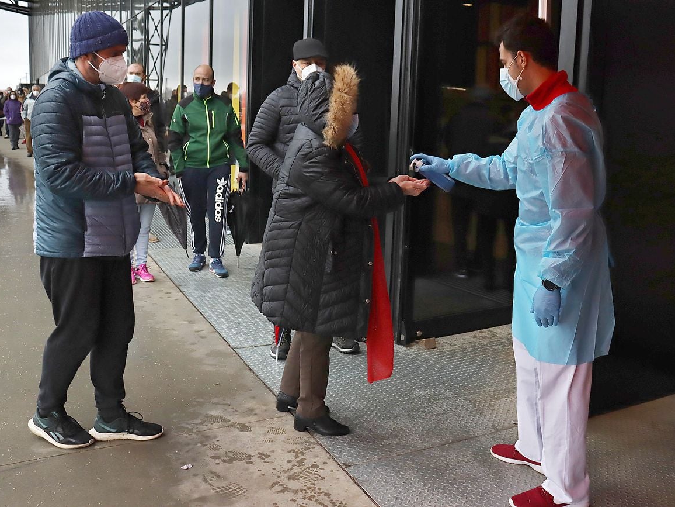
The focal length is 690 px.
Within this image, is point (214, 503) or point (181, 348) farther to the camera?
point (181, 348)

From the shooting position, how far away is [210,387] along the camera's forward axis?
145 inches

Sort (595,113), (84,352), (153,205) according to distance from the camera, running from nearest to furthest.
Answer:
(595,113) → (84,352) → (153,205)

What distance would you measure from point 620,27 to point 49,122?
2.39 meters

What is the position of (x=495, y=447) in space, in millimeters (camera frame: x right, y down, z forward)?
(691, 845, 3029)

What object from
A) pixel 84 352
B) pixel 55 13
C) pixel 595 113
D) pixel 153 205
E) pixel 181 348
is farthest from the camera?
pixel 55 13

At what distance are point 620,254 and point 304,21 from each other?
327cm

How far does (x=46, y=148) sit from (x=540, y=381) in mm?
2064

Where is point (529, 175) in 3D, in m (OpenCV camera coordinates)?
(0.68, -0.28, 2.45)

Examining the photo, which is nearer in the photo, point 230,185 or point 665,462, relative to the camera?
point 665,462

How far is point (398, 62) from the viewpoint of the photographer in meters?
4.10

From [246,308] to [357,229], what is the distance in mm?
2294

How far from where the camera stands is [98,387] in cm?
306

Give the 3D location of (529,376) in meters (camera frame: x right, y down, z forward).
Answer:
(0.76, 0.48, 2.74)

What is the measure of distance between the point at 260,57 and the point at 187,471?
4.60m

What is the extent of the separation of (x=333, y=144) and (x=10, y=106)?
19.9 metres

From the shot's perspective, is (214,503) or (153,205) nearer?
(214,503)

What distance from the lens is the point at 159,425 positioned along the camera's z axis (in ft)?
10.4

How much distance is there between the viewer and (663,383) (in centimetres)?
364

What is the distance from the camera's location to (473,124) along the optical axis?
14.5 ft

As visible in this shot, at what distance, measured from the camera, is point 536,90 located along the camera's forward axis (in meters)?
2.45

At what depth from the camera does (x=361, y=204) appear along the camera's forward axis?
2.85 meters

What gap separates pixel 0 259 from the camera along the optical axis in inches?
254
